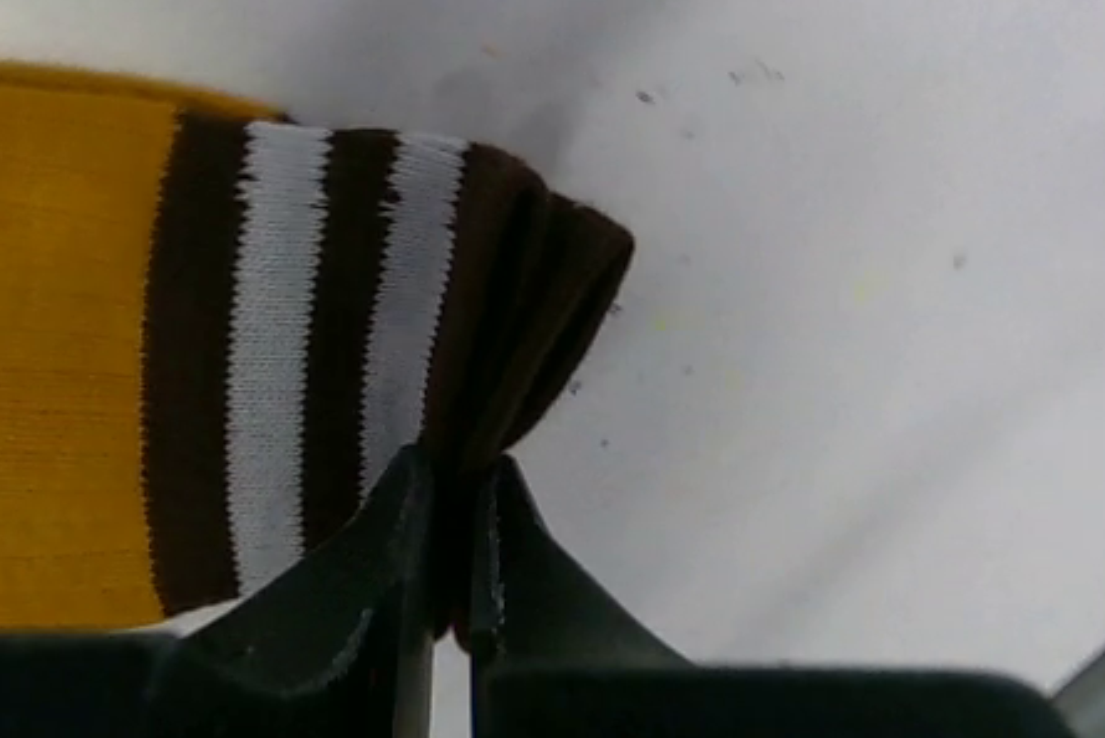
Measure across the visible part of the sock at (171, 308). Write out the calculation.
Real size: about 7.9 cm
Endpoints: (171, 88), (171, 615)
Apparent size = 615 - 88 = 527 px
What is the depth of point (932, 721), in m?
0.033
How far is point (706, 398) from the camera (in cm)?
18.0
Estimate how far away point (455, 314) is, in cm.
13.6
